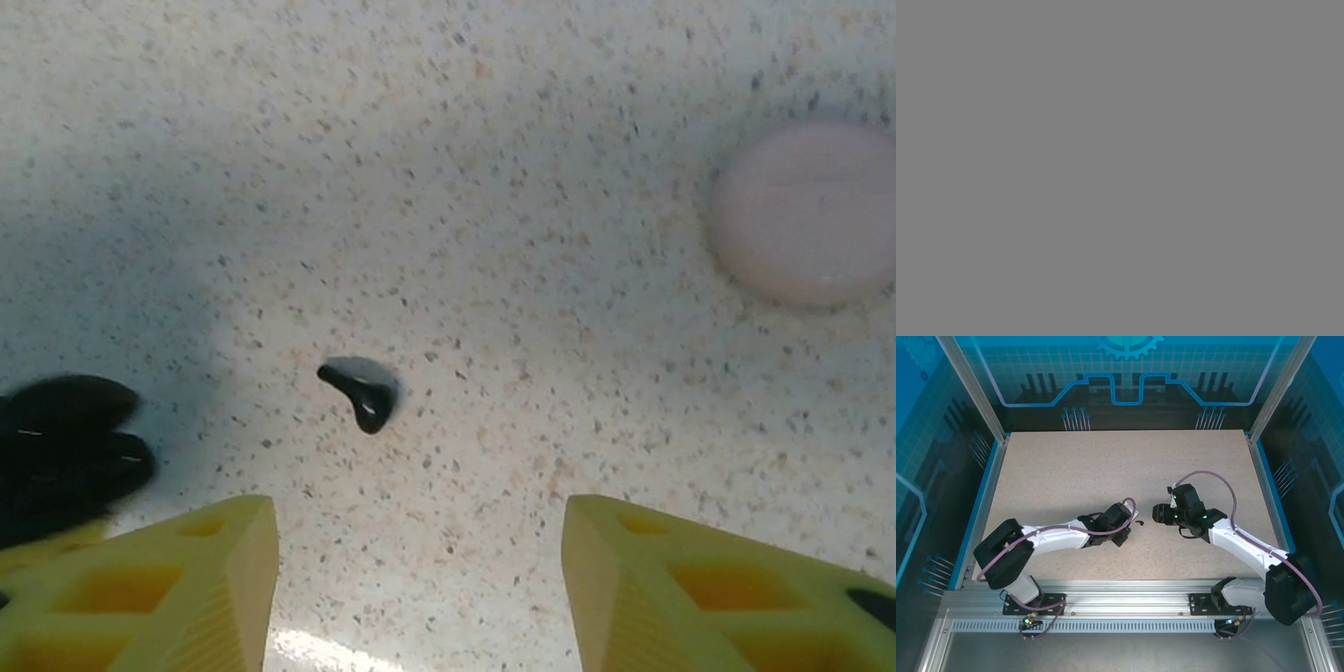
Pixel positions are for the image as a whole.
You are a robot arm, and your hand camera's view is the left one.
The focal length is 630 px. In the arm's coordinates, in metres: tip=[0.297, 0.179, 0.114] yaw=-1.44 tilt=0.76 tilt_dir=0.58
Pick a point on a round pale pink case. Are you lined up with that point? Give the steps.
Round pale pink case: pixel (823, 212)
Where the gripper would land if lowered straight down: (551, 475)
Offset right in the image ≈ 0.074 m
Offset up in the image ≈ 0.065 m
Image right, in the arm's axes = (cos(yaw), sin(yaw)) = (cos(-1.44), sin(-1.44)) = (0.130, -0.991)
Image up, in the arm's axes = (-sin(yaw), cos(yaw)) = (0.991, 0.130)
Move = offset right · image right + offset up · image up = 0.074 · (0.130, -0.991) + 0.065 · (0.991, 0.130) = (0.074, -0.065) m
New position = tip + move = (0.297, 0.179) + (0.074, -0.065) = (0.371, 0.114) m
Length of the move = √(0.074² + (-0.065)²) = 0.098 m
Lined up (within 0.02 m)? 0.098 ≥ 0.02, so no
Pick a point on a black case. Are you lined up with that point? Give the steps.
Black case: pixel (374, 411)
Where the gripper would land if lowered straight down: (551, 475)
Offset right in the image ≈ -0.057 m
Offset up in the image ≈ 0.020 m
Image right, in the arm's axes = (cos(yaw), sin(yaw)) = (cos(-1.44), sin(-1.44)) = (0.130, -0.991)
Image up, in the arm's axes = (-sin(yaw), cos(yaw)) = (0.991, 0.130)
Move = offset right · image right + offset up · image up = -0.057 · (0.130, -0.991) + 0.020 · (0.991, 0.130) = (0.012, 0.059) m
New position = tip + move = (0.297, 0.179) + (0.012, 0.059) = (0.309, 0.238) m
Length of the move = √(0.012² + 0.059²) = 0.060 m
Lined up (within 0.02 m)? 0.060 ≥ 0.02, so no
